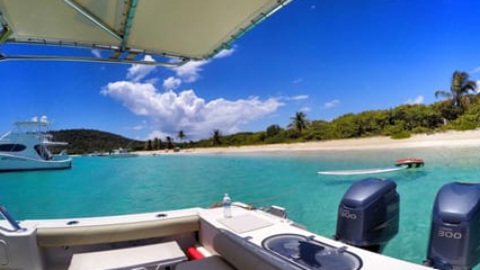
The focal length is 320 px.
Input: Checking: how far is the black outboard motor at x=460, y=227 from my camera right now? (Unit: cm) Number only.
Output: 239.0
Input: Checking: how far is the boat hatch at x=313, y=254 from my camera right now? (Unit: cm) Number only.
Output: 200.6
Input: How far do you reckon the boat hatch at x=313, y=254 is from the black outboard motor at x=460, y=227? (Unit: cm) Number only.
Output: 121.9
